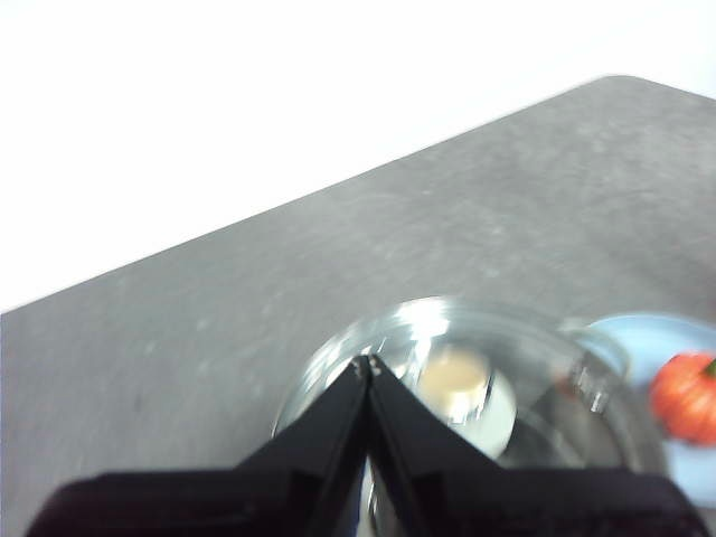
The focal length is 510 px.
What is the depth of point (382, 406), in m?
0.101
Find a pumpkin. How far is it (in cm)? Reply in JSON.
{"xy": [682, 392], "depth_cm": 41.4}
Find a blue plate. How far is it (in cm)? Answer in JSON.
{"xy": [652, 336], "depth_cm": 52.4}
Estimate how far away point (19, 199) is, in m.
0.647
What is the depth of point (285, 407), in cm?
35.8
